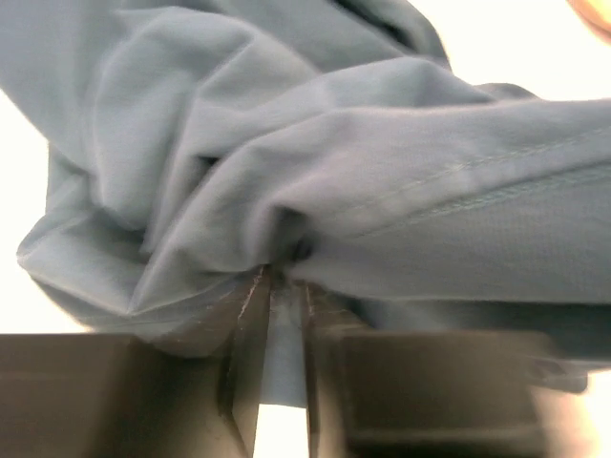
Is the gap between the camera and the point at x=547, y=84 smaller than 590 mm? yes
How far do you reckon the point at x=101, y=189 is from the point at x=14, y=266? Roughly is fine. 99 mm
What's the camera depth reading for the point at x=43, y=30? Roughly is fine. 196 mm
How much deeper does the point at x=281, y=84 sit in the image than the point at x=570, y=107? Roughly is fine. 72 mm
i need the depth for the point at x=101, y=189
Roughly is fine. 160 mm
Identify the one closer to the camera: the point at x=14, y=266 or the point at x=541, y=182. the point at x=541, y=182
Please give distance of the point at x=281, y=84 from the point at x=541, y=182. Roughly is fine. 108 mm
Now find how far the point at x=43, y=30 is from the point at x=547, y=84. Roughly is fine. 327 mm
